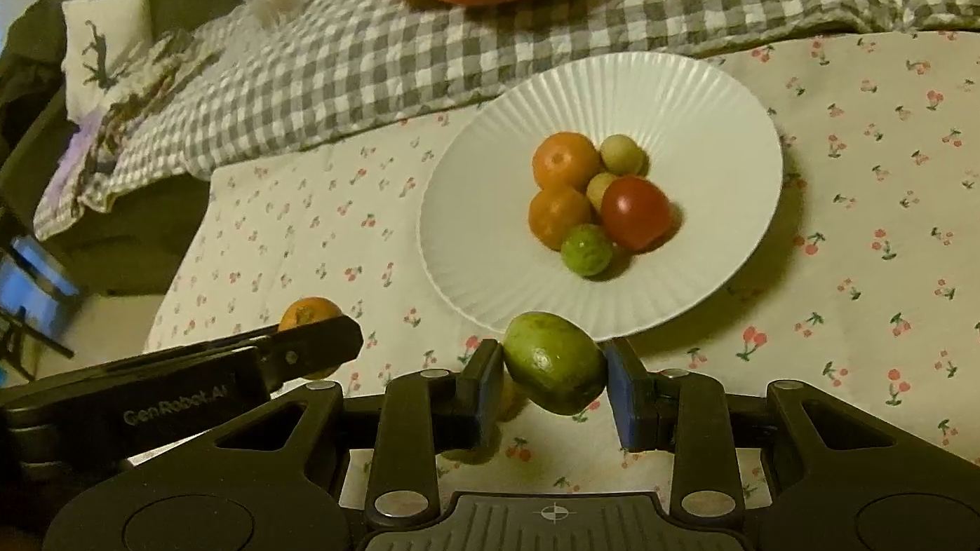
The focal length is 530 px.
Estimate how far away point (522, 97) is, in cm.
36.5
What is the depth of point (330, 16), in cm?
52.4
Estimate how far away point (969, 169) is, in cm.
24.7
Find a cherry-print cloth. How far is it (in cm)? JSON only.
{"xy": [942, 232], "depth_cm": 23.4}
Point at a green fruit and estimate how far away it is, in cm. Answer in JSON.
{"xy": [554, 362], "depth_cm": 13.1}
